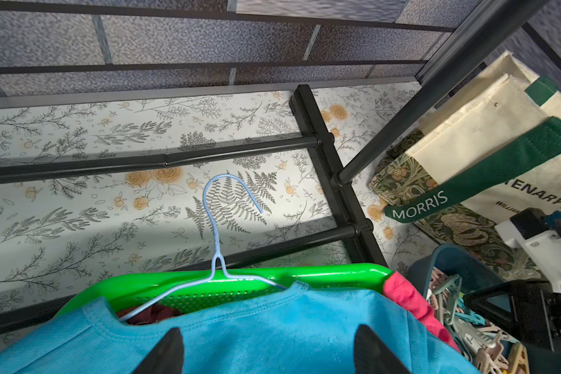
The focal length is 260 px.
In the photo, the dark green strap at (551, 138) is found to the right of the gripper.
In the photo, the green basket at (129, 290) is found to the left of the gripper.
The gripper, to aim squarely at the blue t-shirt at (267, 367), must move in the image down.
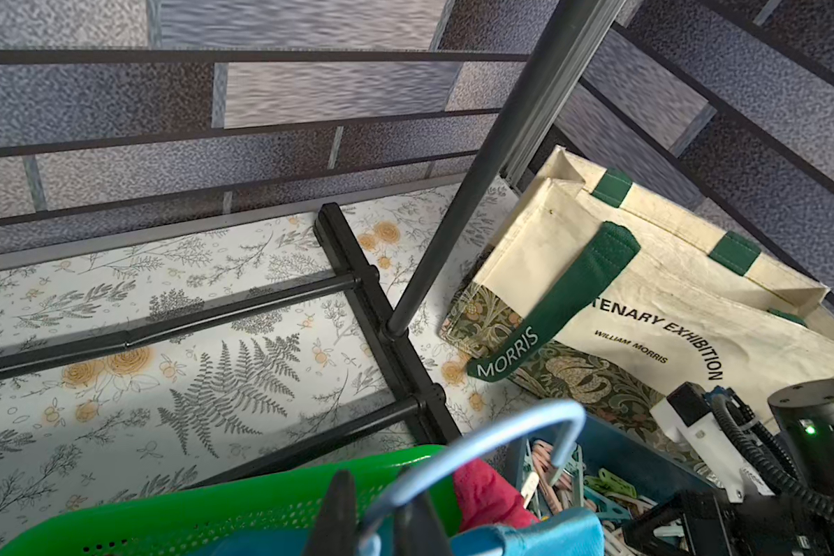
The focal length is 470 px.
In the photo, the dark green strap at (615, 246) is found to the right of the gripper.
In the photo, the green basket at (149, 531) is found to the left of the gripper.
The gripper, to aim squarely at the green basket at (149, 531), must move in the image down.
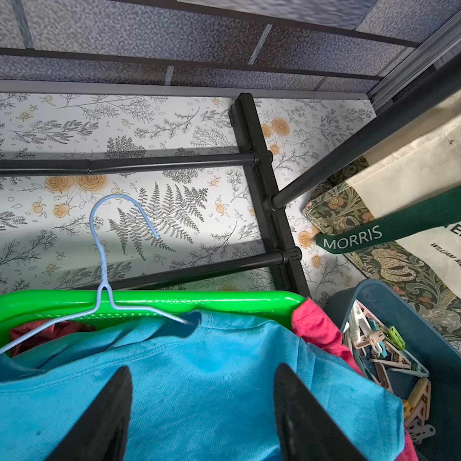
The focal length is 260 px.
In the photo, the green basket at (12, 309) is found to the left of the gripper.
